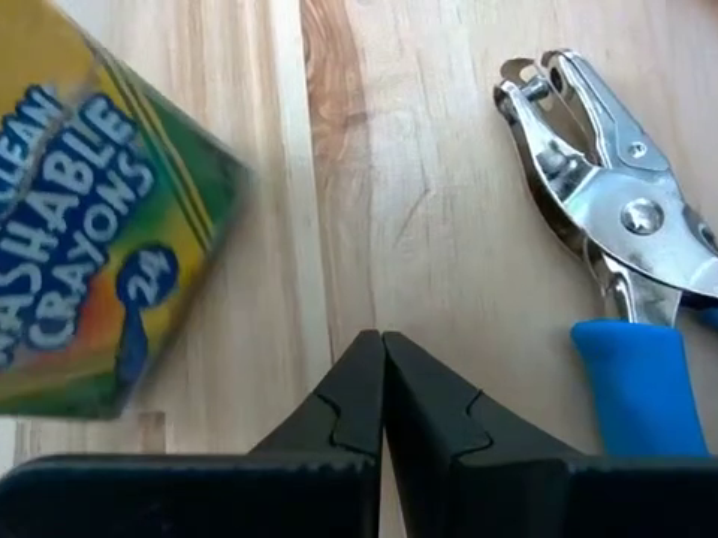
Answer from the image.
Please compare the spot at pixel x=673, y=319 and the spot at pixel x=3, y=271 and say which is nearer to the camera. The spot at pixel x=3, y=271.
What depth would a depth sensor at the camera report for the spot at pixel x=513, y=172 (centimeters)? 12.1cm.
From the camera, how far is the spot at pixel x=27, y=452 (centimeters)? 12.1cm.
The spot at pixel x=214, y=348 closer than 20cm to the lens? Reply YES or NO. YES.
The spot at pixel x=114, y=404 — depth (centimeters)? 10.8cm.
